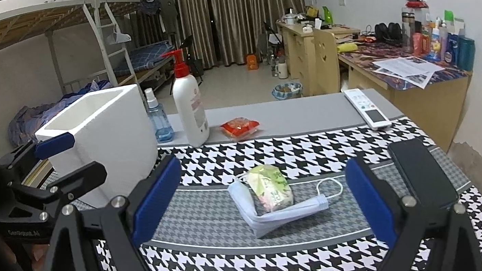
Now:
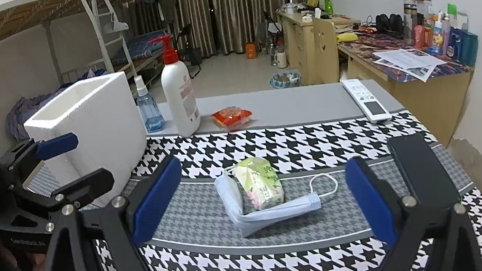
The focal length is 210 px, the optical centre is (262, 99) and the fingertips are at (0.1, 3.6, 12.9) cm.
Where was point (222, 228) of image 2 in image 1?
[236, 230]
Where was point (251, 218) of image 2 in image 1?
[265, 219]
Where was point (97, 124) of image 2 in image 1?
[111, 135]
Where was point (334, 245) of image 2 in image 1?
[342, 242]
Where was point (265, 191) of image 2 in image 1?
[277, 195]
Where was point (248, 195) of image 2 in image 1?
[260, 199]
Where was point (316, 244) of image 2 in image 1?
[325, 242]
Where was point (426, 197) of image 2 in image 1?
[425, 197]
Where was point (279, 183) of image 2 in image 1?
[289, 187]
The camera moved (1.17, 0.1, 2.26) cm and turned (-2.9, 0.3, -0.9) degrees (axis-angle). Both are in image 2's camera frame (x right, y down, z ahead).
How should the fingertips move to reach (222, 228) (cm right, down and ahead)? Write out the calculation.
Match in image 1: (236, 230)
Lens distortion: too large to triangulate
Estimated depth: about 21.5 cm
Right of the camera: about -4.9 cm
Down from the camera: about 15.6 cm
From the fingertips = (right, down, depth) - fingertips = (-4.9, 15.6, 21.5) - (0.1, 3.6, 12.9) = (-5.0, 12.0, 8.6) cm
Would closing now pinch that exact spot? no
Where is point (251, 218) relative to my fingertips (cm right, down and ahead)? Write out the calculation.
Match in image 1: (265, 219)
Lens distortion: too large to triangulate
Estimated depth: about 18.3 cm
Right of the camera: about -1.1 cm
Down from the camera: about 11.8 cm
From the fingertips = (right, down, depth) - fingertips = (-1.1, 11.8, 18.3) - (0.1, 3.6, 12.9) = (-1.2, 8.2, 5.4) cm
Would closing now pinch that exact spot? no
